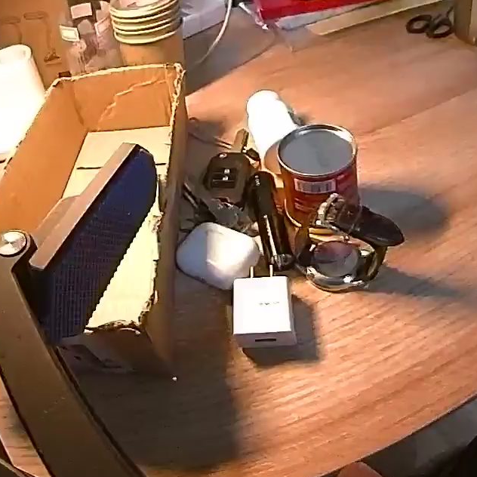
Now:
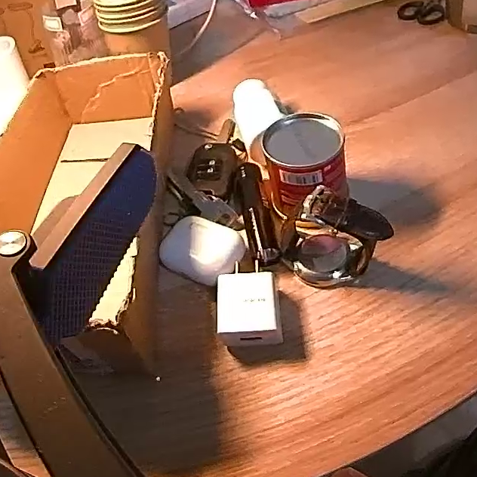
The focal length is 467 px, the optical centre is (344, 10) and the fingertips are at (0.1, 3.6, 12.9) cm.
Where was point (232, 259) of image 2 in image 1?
[247, 264]
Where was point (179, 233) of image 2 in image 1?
[196, 239]
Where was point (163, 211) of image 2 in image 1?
[179, 217]
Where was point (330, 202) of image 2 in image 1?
[343, 210]
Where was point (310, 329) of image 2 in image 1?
[323, 331]
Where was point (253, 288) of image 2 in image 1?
[268, 292]
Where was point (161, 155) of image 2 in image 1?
[177, 164]
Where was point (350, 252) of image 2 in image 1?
[361, 258]
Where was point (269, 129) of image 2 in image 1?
[283, 139]
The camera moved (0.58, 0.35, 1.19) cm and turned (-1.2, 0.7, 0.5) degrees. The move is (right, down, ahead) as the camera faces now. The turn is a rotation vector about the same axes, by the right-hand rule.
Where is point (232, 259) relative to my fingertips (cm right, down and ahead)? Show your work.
Match in image 1: (247, 264)
Lens distortion: too large to triangulate
Depth by eye ≈ 25.2 cm
Right of the camera ≈ -6.9 cm
Down from the camera ≈ 15.4 cm
Offset = (right, down, depth) - fingertips = (-6.9, 15.4, 25.2) - (0.1, 3.6, 12.9) = (-7.0, 11.8, 12.3) cm
Would the fingertips close on that exact spot? no
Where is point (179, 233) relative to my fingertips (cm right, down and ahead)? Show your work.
Match in image 1: (196, 239)
Lens distortion: too large to triangulate
Depth by eye ≈ 26.5 cm
Right of the camera ≈ -10.8 cm
Down from the camera ≈ 14.6 cm
Offset = (right, down, depth) - fingertips = (-10.8, 14.6, 26.5) - (0.1, 3.6, 12.9) = (-10.9, 11.0, 13.6) cm
Would the fingertips close on that exact spot? no
